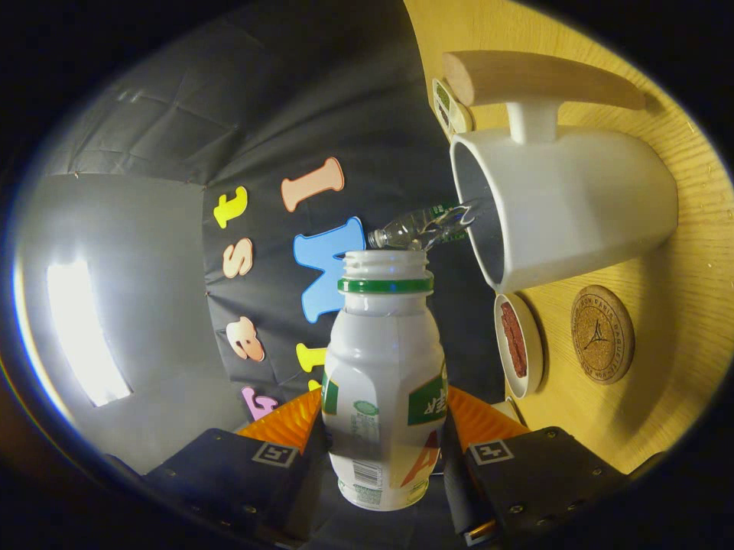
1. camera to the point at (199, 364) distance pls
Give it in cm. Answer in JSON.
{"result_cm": 114.6}
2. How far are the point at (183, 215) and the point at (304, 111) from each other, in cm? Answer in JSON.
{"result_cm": 101.1}
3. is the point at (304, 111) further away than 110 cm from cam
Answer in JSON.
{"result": false}
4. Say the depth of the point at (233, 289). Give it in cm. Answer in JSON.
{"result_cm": 109.8}
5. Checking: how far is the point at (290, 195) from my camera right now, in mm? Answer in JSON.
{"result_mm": 972}
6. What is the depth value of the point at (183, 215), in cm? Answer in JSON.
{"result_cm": 118.3}
